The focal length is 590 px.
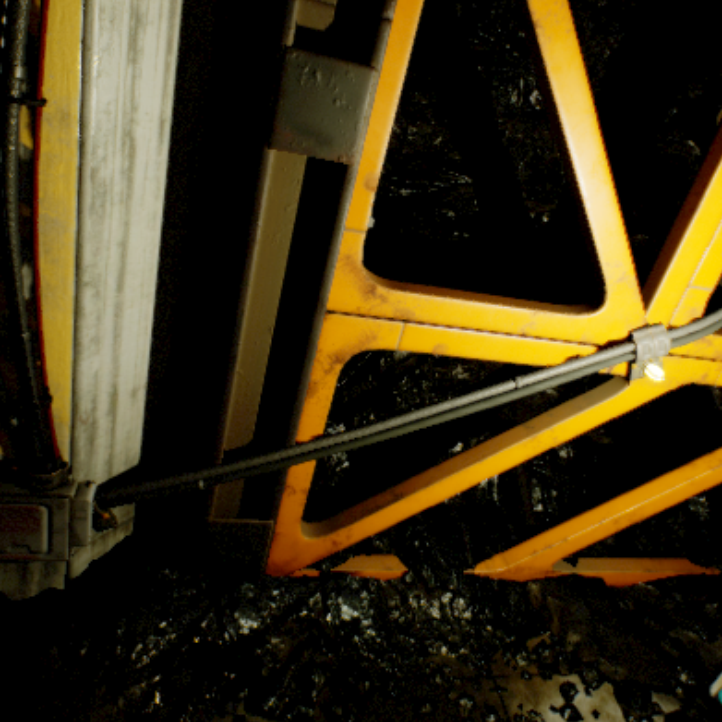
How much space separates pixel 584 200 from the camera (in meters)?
3.29

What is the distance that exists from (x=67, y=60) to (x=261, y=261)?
1322 mm

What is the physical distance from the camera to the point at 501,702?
439cm

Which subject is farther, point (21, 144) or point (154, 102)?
point (154, 102)

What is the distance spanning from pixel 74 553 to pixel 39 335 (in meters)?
1.67

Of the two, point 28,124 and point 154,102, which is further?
point 154,102

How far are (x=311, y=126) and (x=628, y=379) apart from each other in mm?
2816

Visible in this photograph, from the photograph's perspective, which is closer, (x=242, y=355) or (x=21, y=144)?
(x=21, y=144)

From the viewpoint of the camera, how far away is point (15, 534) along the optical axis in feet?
12.1

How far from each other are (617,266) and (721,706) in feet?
11.3

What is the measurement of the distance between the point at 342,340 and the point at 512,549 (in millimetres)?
2700

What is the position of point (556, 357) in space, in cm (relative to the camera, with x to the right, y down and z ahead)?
(130, -4, 389)

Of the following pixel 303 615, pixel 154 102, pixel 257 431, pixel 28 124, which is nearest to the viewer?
pixel 28 124

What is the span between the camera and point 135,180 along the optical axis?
9.77 feet

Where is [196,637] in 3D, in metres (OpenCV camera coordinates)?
(-1.08, 1.81, 4.15)

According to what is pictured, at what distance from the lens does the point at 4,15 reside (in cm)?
227

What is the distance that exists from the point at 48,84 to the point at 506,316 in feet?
8.90

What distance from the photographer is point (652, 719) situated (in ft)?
14.9

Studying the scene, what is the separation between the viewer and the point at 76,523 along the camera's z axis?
148 inches

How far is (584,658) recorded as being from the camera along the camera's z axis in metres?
4.75

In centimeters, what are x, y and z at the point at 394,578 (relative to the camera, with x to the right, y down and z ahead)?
(27, 168, 482)

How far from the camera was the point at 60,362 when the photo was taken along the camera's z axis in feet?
10.8

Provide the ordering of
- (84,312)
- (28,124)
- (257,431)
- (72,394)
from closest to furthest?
(28,124), (84,312), (72,394), (257,431)
